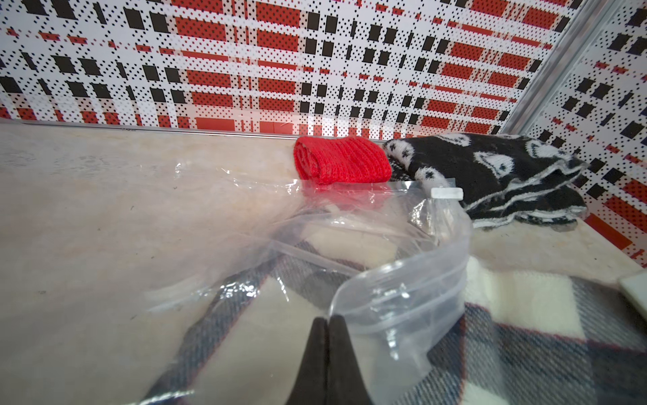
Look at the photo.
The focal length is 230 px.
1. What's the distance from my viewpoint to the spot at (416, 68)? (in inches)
17.8 inches
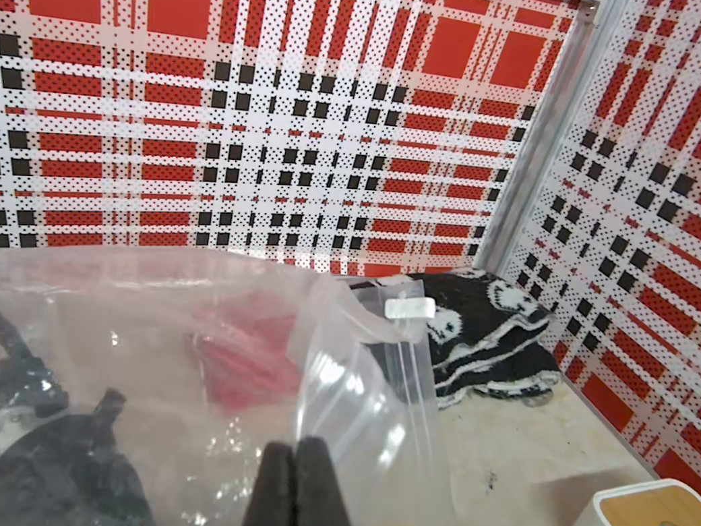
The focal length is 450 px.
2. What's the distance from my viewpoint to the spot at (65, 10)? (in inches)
16.3 inches
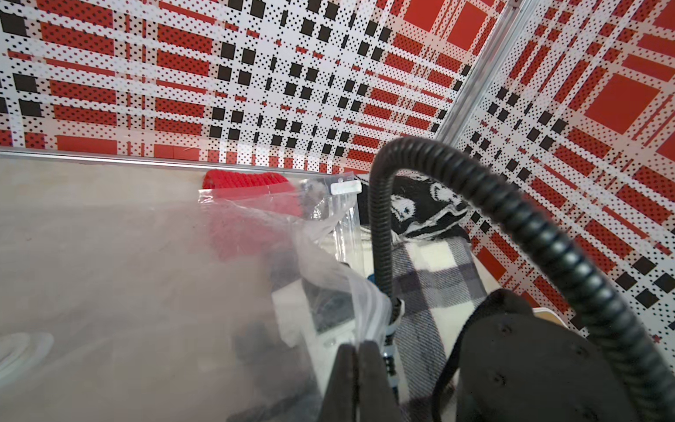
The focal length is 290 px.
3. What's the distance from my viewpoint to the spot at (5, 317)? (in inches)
10.4 inches
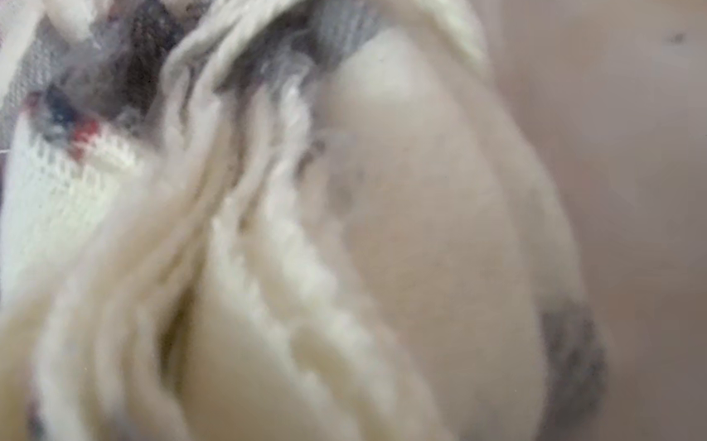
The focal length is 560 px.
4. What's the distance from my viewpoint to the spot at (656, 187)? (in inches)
5.0 inches
